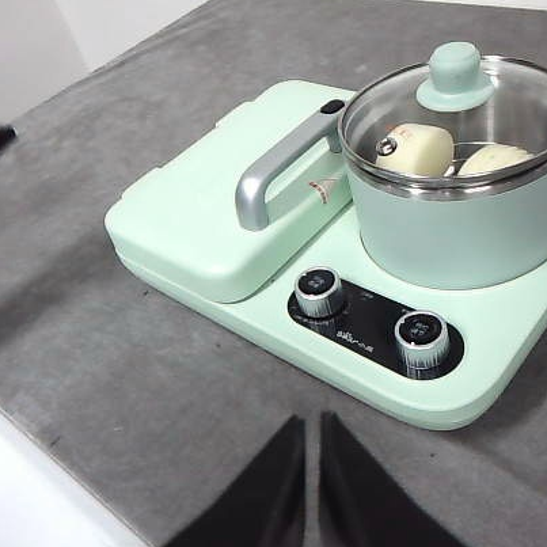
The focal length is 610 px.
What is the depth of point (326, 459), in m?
0.103
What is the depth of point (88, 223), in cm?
67.2
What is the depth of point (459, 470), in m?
0.387
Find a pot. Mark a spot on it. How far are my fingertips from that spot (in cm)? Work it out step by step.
Where the fingertips would meet: pixel (314, 435), depth ≈ 12.3 cm
Pot: pixel (444, 230), depth ≈ 38.4 cm
Ahead = object depth - fingertip depth = 38.4 - 12.3 = 26.1 cm
Right of the fingertips ≈ 8.4 cm
Down from the fingertips ≈ -6.7 cm
Straight-line distance = √(ahead² + right² + down²) = √(26.1² + 8.4² + (-6.7)²) = 28.2 cm
